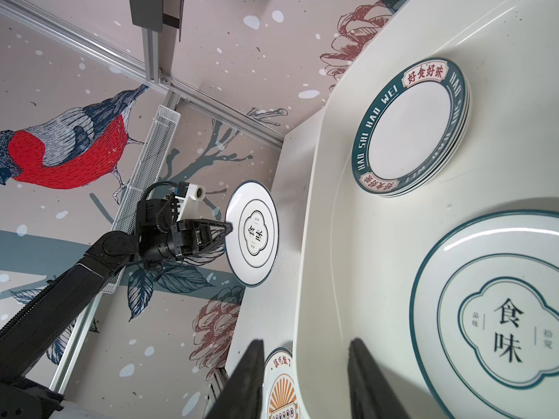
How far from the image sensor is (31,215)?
66.1 centimetres

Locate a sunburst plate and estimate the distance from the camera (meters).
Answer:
[281, 397], 0.444 meters

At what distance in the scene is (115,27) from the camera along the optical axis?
0.638m

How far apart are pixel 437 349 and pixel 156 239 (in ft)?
1.706

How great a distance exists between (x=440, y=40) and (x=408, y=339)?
1.180 ft

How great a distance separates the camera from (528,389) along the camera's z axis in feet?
0.540

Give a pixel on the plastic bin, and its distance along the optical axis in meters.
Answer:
(316,259), 0.354 meters

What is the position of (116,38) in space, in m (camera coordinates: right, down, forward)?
(-0.404, -0.403, 0.674)

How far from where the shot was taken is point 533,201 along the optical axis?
0.196m

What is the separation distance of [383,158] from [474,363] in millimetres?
249

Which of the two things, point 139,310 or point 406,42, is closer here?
point 406,42

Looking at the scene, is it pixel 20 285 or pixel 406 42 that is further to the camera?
pixel 20 285

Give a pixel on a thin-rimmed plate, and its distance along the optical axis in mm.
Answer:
(253, 234), 471 mm

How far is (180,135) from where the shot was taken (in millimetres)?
798

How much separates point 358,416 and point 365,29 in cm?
52.8

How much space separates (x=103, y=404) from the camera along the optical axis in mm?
692

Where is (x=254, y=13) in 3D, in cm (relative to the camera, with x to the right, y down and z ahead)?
(-4.4, -35.5, 48.7)

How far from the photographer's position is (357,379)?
0.075 metres

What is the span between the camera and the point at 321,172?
0.399m

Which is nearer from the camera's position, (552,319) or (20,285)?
(552,319)
